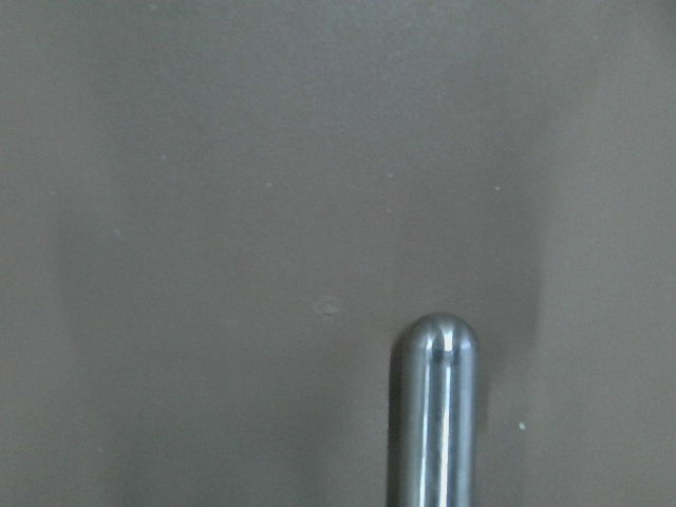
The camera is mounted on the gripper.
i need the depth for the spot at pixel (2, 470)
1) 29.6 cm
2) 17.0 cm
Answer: 2)
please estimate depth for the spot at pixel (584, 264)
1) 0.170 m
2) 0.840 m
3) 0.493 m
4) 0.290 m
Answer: 1)
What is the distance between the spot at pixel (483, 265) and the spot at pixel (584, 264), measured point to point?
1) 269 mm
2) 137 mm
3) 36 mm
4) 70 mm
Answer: 3)
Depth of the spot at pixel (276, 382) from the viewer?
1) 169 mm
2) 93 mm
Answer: 1)
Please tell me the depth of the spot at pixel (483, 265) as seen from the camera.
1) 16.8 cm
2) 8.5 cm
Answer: 1)
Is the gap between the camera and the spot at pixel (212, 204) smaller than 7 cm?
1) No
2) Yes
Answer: 1)
